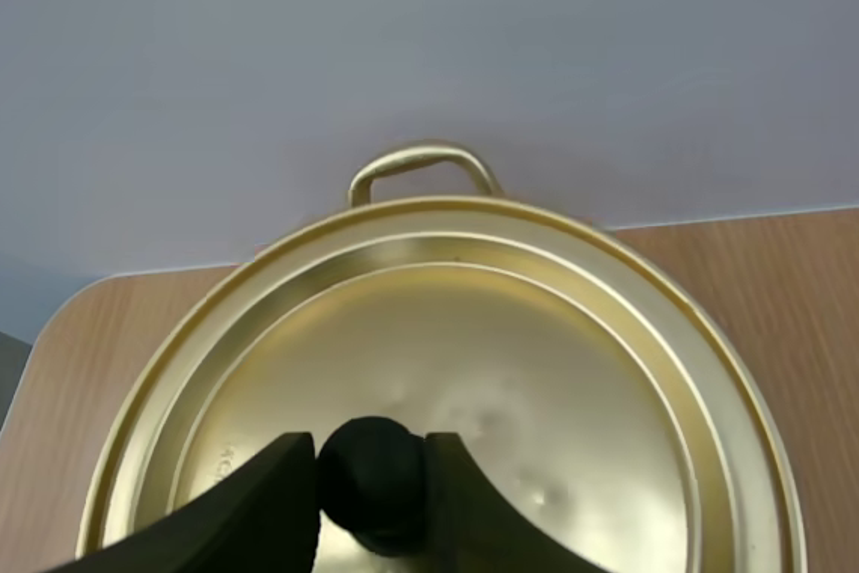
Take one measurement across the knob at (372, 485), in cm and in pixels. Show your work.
Physical span ≈ 3.0 cm
Opposite edges: (370, 416), (375, 552)
Apparent span = √((375 - 370)² + (552 - 416)²) = 136 px
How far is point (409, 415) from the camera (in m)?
0.172
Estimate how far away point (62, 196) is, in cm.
26.5
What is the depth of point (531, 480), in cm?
15.6
